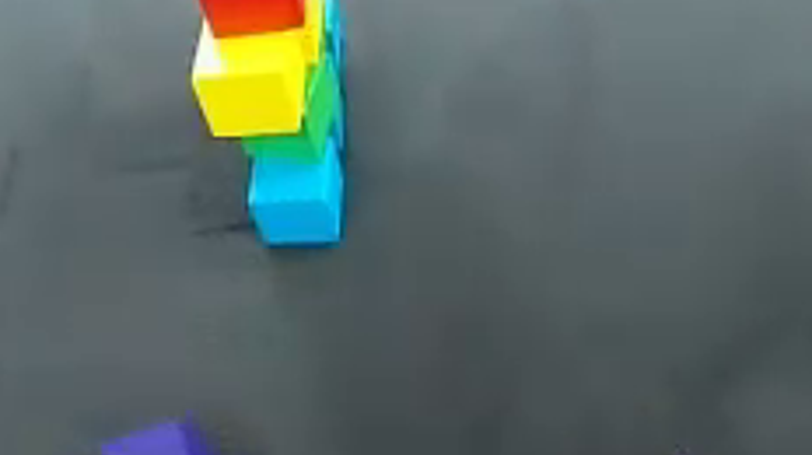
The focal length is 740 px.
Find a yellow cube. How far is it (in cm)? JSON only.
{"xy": [250, 78], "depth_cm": 22.4}
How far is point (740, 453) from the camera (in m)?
0.229
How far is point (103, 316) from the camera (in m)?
0.280
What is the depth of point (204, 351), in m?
0.268
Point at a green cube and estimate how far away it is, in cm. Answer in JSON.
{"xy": [271, 148], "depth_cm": 26.6}
